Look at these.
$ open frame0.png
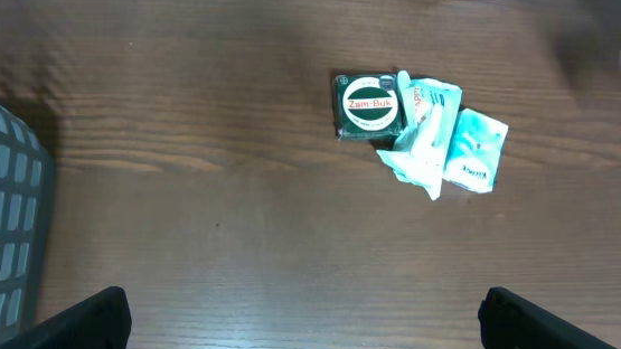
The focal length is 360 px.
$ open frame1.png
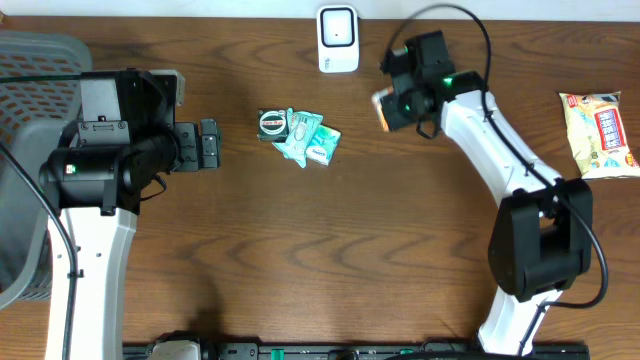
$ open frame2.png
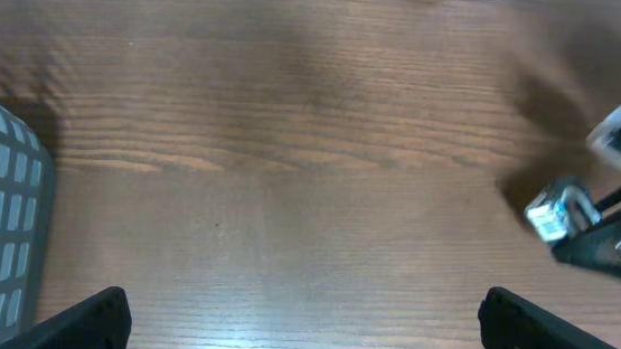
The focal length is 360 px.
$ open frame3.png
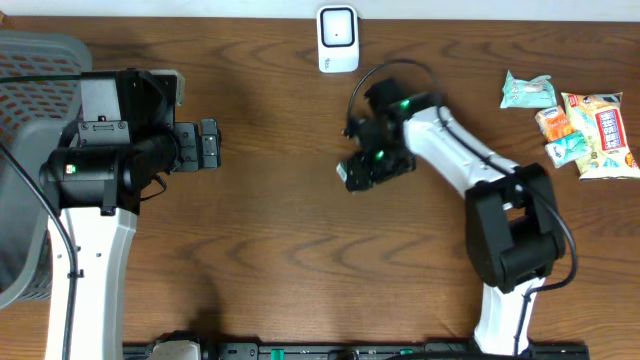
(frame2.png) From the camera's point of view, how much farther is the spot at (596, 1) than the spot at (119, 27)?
7.1 cm
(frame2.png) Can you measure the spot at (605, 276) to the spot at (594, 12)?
31.5 cm
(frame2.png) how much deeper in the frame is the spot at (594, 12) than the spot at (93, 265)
11.4 cm
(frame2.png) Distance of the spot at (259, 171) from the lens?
37.1 cm
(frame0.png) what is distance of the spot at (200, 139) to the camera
36.4 cm
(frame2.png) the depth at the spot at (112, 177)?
35.5 cm
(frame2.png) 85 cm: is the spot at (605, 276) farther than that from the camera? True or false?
False
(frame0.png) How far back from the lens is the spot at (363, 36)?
40.6 cm
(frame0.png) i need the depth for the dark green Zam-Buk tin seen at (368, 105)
36.5 cm
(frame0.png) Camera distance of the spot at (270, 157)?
36.9 cm
